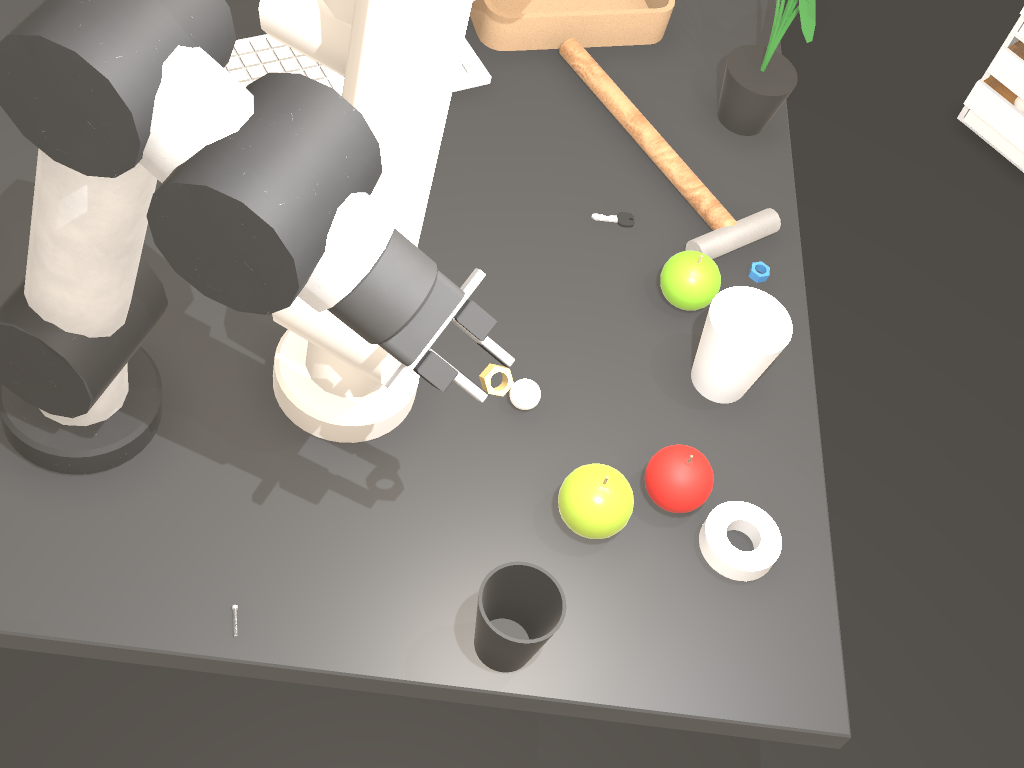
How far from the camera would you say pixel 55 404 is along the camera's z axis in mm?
1095

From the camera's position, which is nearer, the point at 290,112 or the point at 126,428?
the point at 290,112

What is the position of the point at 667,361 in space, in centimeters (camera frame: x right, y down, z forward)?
(15.3, -2.2, 136.2)

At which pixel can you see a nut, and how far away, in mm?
(757, 275), 1439 mm

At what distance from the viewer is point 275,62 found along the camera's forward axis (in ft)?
4.824

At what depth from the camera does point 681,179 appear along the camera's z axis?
1482 millimetres

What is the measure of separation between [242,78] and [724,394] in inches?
23.51

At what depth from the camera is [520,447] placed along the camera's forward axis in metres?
1.270

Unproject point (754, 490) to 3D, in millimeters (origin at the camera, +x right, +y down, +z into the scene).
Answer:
(226, 99, 1294)

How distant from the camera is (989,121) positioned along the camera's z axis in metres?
3.015

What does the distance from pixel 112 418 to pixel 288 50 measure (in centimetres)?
51.0

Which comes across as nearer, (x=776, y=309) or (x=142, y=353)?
(x=142, y=353)

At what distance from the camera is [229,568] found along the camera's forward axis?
3.758 ft

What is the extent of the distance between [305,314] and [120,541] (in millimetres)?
241

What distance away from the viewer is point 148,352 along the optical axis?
1251 mm

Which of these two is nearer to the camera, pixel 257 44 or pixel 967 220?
pixel 257 44

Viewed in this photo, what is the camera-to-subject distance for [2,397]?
3.793 ft

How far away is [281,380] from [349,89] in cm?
34.0
